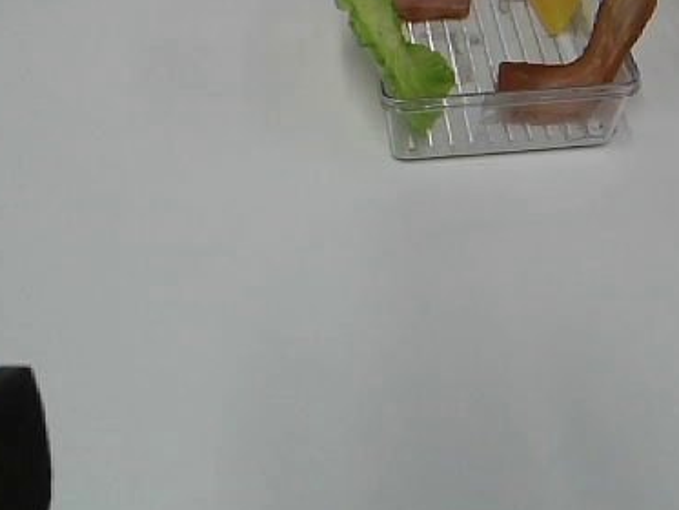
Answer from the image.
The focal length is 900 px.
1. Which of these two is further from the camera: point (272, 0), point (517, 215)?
Point (272, 0)
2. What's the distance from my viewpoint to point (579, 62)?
48.6 cm
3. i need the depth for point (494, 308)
42.0 cm
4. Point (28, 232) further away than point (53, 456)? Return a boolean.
True
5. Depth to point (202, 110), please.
50.5 cm
